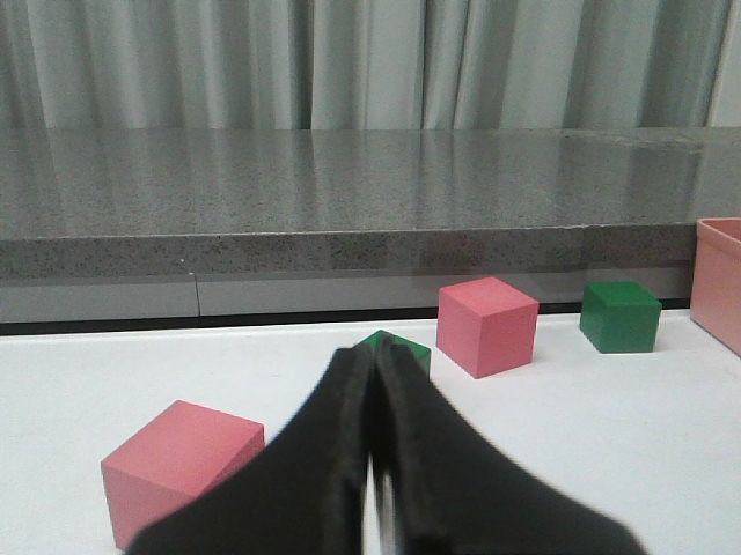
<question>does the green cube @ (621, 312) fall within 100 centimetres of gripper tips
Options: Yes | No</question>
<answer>Yes</answer>
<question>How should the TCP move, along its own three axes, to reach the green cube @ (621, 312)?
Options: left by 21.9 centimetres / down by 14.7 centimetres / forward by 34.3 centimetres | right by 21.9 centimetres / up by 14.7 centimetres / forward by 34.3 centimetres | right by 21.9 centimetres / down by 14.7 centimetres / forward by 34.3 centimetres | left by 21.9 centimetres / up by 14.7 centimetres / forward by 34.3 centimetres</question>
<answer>right by 21.9 centimetres / down by 14.7 centimetres / forward by 34.3 centimetres</answer>
